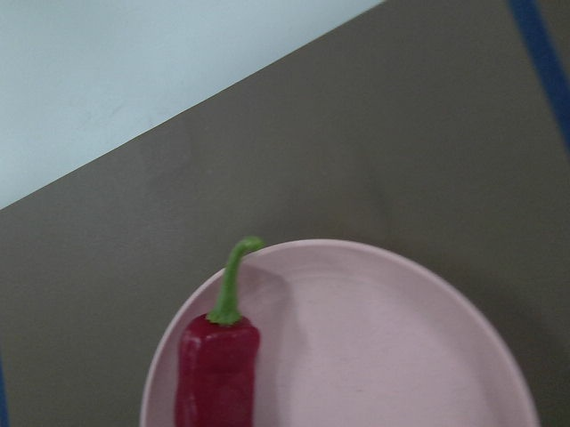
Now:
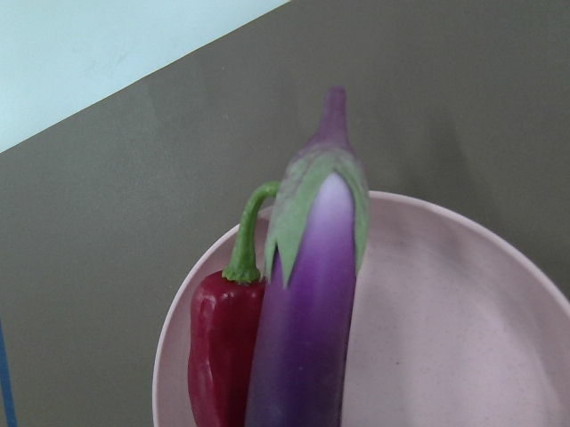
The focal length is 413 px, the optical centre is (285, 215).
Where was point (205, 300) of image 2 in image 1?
[190, 341]
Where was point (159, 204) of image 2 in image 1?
[150, 251]
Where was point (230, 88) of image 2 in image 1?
[212, 146]
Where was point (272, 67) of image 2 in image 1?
[249, 127]
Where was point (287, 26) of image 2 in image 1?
[260, 91]
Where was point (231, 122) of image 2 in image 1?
[214, 176]
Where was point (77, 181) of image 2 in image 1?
[75, 232]
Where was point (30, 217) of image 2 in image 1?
[30, 267]
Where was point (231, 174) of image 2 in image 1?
[215, 223]
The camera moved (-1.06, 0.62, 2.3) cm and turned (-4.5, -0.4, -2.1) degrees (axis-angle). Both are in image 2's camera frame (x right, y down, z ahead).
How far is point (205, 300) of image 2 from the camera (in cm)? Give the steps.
In image 1: (190, 341)
Lens distortion: small
With the camera's turn undone = (190, 341) rotated by (4.5, 0.4, 2.1) degrees = (191, 303)
Parallax in x = 191 − 205 = -14 px
Pixels from centre = 191 − 285 = -94 px
Depth = (focal length × move right − pixels from centre × move ahead) ÷ parallax = (413 × (-1.06) − (-94) × 2.3) ÷ (-14) = (-437.78 − (-216.2)) ÷ (-14) = -221.58 ÷ (-14) = 15.8 cm
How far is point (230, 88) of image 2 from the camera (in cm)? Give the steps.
In image 1: (212, 146)
Lens distortion: small
With the camera's turn undone = (212, 146) rotated by (4.5, 0.4, 2.1) degrees = (217, 110)
Parallax in y = 110 − 88 = 22 px
Pixels from centre = 110 − 215 = -105 px
Depth = (focal length × move down − pixels from centre × move ahead) ÷ parallax = (413 × 0.62 − (-105) × 2.3) ÷ 22 = (256.06 − (-241.5)) ÷ 22 = 497.56 ÷ 22 = 22.6 cm
